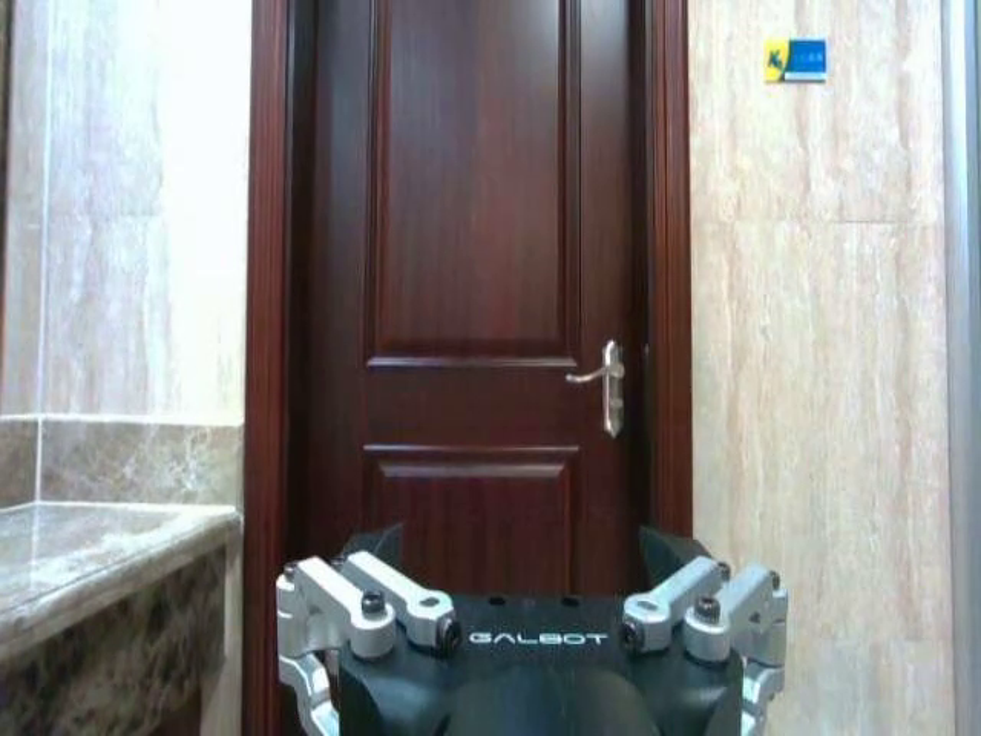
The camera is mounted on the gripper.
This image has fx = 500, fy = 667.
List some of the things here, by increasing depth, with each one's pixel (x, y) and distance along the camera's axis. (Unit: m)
- blue and yellow sign: [788, 60], 0.948 m
- dark red wooden door: [466, 324], 1.020 m

